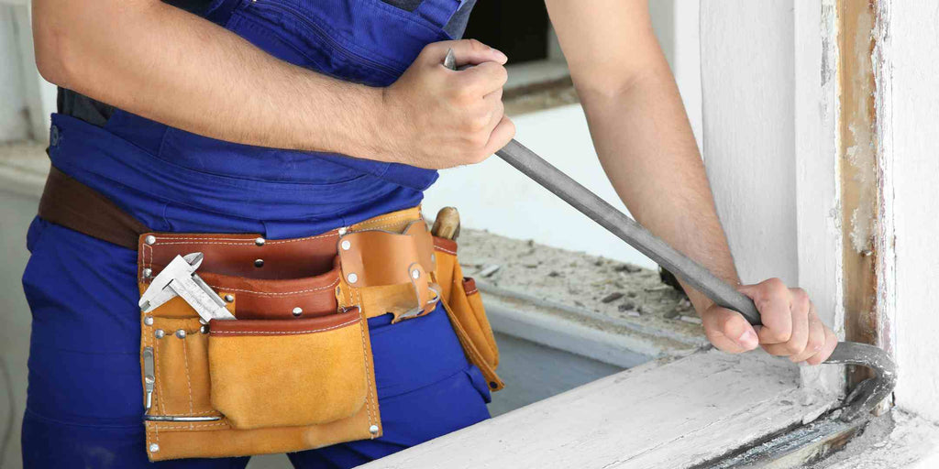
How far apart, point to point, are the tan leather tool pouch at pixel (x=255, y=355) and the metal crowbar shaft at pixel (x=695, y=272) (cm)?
approx 44 cm
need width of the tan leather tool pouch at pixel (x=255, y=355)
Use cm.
Maybe 25 cm.
